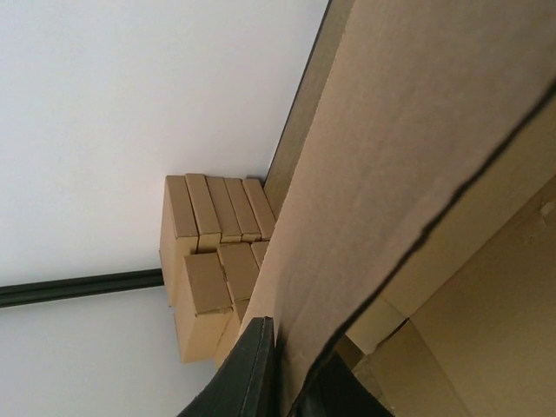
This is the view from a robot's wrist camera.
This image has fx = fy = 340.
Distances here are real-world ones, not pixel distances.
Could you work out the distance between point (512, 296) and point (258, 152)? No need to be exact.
44 centimetres
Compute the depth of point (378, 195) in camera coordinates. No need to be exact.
7 centimetres
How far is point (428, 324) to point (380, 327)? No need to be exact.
5 centimetres
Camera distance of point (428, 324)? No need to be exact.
30 centimetres
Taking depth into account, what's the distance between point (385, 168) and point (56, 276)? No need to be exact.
76 centimetres
